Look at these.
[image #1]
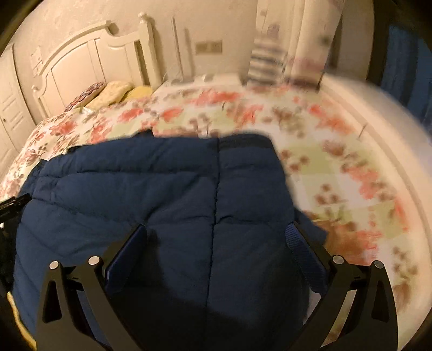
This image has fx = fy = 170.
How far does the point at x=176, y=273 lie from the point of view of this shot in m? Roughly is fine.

0.09

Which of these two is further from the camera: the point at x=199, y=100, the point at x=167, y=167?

point at x=199, y=100

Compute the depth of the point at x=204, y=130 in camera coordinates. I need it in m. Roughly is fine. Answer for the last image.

0.27

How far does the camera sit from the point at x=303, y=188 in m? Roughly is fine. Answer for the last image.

0.18

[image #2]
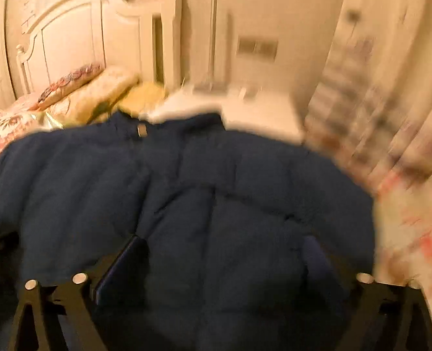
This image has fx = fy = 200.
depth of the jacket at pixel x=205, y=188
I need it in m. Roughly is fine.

0.15

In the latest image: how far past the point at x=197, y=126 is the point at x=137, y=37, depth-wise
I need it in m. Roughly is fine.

0.50

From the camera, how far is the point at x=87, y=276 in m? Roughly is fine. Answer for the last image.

0.06

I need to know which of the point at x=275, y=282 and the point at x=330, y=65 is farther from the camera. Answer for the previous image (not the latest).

point at x=330, y=65

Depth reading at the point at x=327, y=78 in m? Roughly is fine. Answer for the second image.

0.53

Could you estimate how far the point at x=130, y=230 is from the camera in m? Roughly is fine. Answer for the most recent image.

0.12

